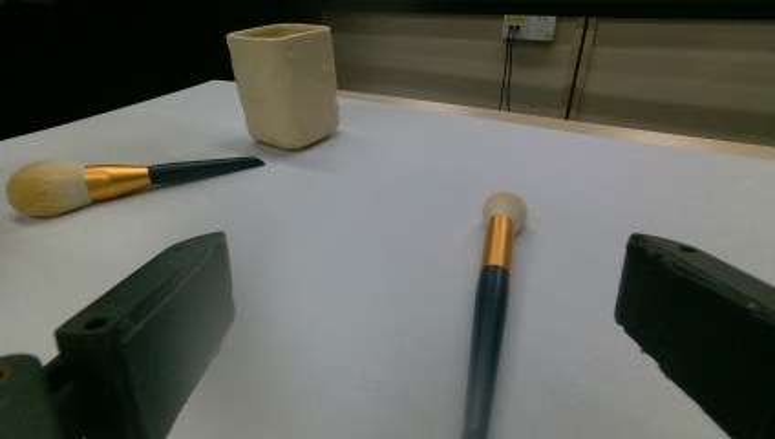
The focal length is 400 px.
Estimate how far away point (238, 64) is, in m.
0.379
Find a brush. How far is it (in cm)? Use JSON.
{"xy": [55, 187], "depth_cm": 30.5}
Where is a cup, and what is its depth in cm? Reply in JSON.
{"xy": [284, 68], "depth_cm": 35.9}
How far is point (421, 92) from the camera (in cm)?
163.9
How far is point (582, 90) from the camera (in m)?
1.374
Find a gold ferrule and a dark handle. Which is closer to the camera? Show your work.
Gold ferrule: at (114, 180), depth: about 32.7 cm
Dark handle: at (490, 306), depth: about 19.8 cm
Depths: 19.8 < 32.7
Closer to the camera: dark handle
